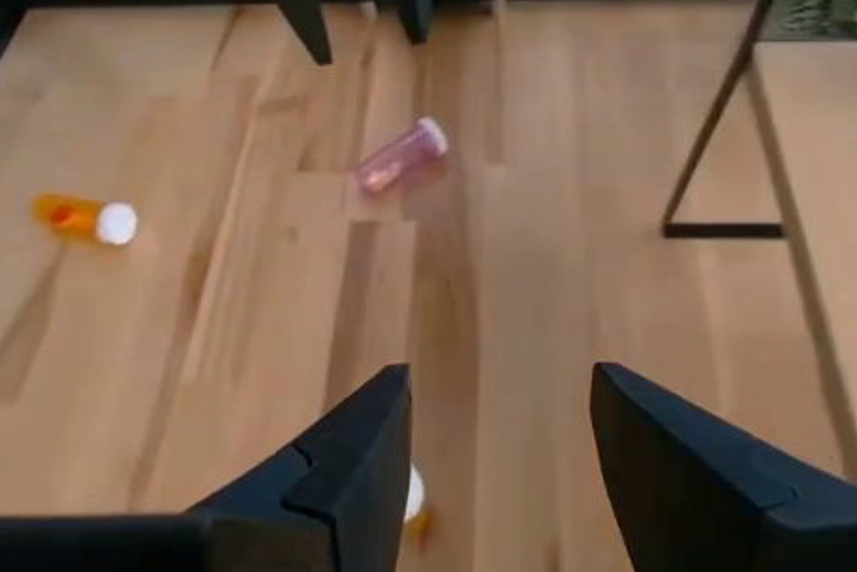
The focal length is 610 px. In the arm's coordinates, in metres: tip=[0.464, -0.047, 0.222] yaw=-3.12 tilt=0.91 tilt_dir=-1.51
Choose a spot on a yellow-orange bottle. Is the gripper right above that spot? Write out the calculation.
Yellow-orange bottle: pixel (85, 219)
Going straight down, the gripper lands at: (498, 555)
Offset right in the image: about -0.265 m
Offset up in the image: about 0.199 m
Image right, in the arm's axes = (cos(yaw), sin(yaw)) = (cos(-3.12), sin(-3.12)) = (-1.000, -0.022)
Image up, in the arm's axes = (-sin(yaw), cos(yaw)) = (0.022, -1.000)
Move = offset right * image right + offset up * image up = -0.265 * (-1.000, -0.022) + 0.199 * (0.022, -1.000) = (0.269, -0.193) m
Goal = tip + move = (0.464, -0.047) + (0.269, -0.193) = (0.733, -0.240) m
Length of the move = sqrt(0.269^2 + (-0.193)^2) = 0.331 m
Lined up (within 0.02 m)? 0.331 >= 0.02, so no
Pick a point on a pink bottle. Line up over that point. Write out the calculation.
Pink bottle: pixel (423, 143)
Going straight down, the gripper lands at: (498, 555)
Offset right in the image: about -0.043 m
Offset up in the image: about 0.252 m
Image right, in the arm's axes = (cos(yaw), sin(yaw)) = (cos(-3.12), sin(-3.12)) = (-1.000, -0.022)
Image up, in the arm's axes = (-sin(yaw), cos(yaw)) = (0.022, -1.000)
Move = offset right * image right + offset up * image up = -0.043 * (-1.000, -0.022) + 0.252 * (0.022, -1.000) = (0.049, -0.251) m
Goal = tip + move = (0.464, -0.047) + (0.049, -0.251) = (0.513, -0.298) m
Length of the move = sqrt(0.049^2 + (-0.251)^2) = 0.256 m
Already lined up (within 0.02 m)? 0.256 >= 0.02, so no
